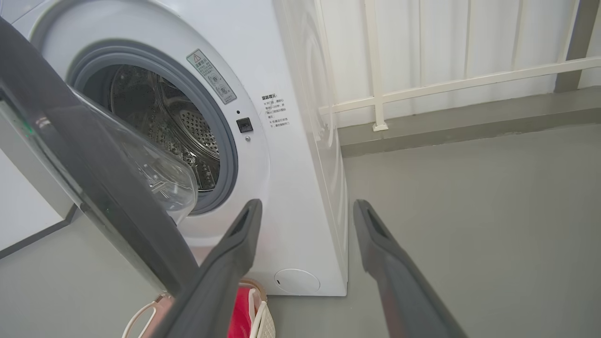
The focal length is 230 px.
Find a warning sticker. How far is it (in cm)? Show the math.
Location: (197, 59)
Edges: (192, 53), (232, 100)
Apparent size = √((232 - 192)² + (100 - 53)²) = 62 px
Actual size ≈ 8.1 cm
Depth = focal length × actual size / apparent size = 230 × 8.1 / 62 = 30.0 cm
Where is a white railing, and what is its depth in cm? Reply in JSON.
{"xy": [531, 73], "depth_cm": 92.6}
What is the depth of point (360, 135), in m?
1.05
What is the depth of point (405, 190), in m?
0.80
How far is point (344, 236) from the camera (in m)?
0.56
